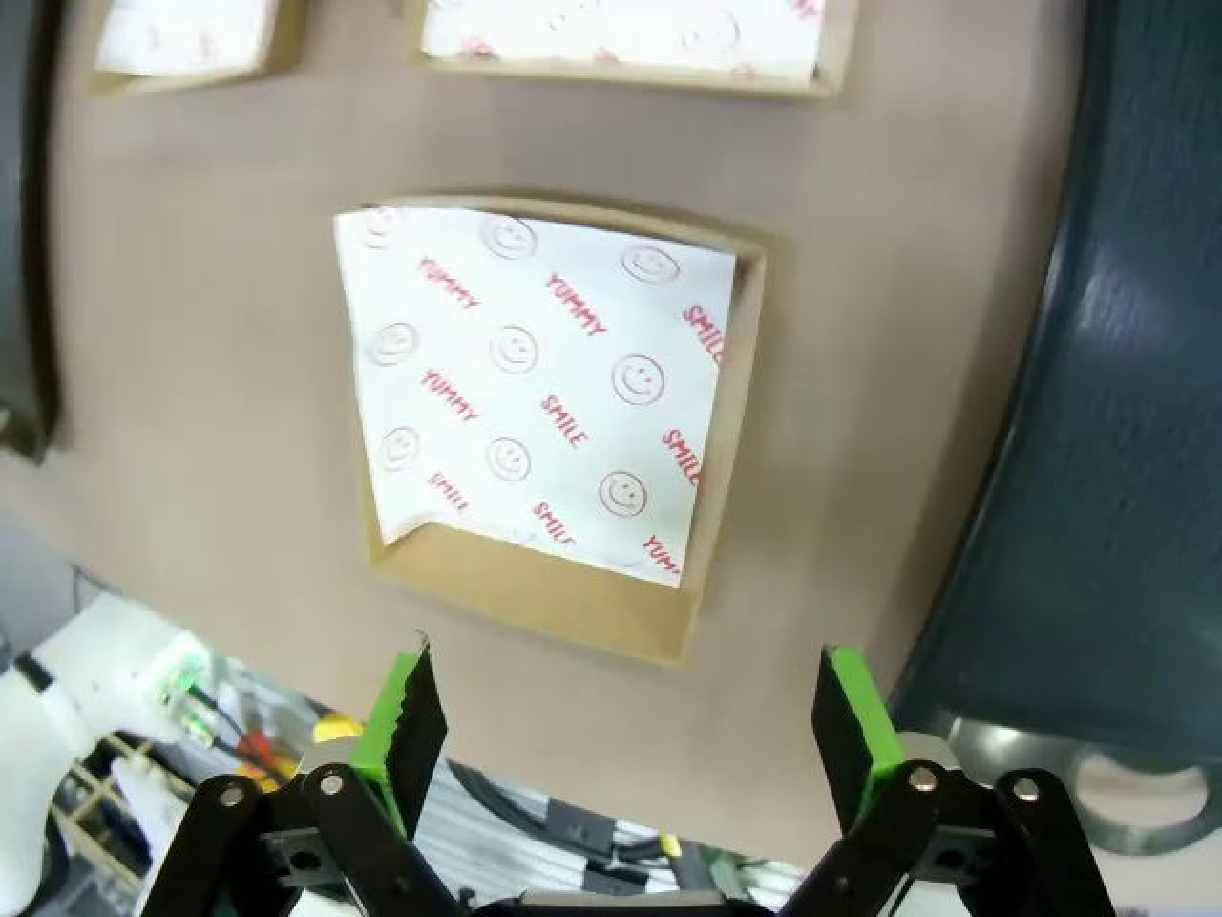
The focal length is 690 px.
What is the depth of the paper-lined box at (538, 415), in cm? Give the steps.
Real size ~ 13.3 cm
Endpoints: (355, 381), (736, 452)
Size in pixels = sqrt((736 - 355)**2 + (452 - 381)**2) = 388 px
Depth = focal length * real size / size in pixels = 690 * 13.3 / 388 = 23.7 cm
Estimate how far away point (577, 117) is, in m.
0.203
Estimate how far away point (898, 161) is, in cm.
18.0
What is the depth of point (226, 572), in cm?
34.5
